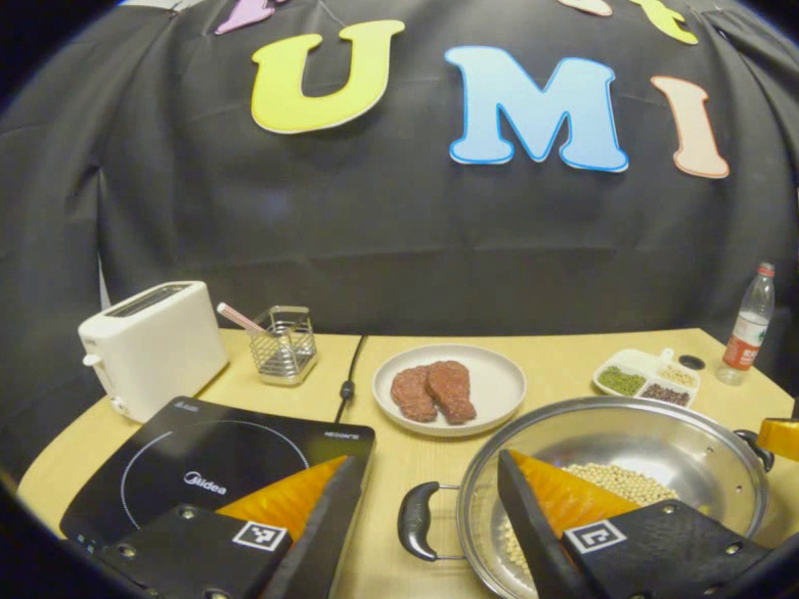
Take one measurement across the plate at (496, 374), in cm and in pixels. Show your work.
Physical span: about 21.8 cm
Opposite edges: (373, 389), (525, 389)
Span in pixels = 525 - 373 = 152 px
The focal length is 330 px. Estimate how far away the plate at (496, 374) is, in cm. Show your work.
Distance from the camera = focal length * physical span / span in pixels = 330 * 21.8 / 152 = 47.3 cm
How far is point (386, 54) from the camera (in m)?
0.48
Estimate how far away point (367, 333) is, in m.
0.70
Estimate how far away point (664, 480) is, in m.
0.23
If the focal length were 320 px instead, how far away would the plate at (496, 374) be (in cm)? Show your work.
Distance from the camera = focal length * physical span / span in pixels = 320 * 21.8 / 152 = 45.9 cm
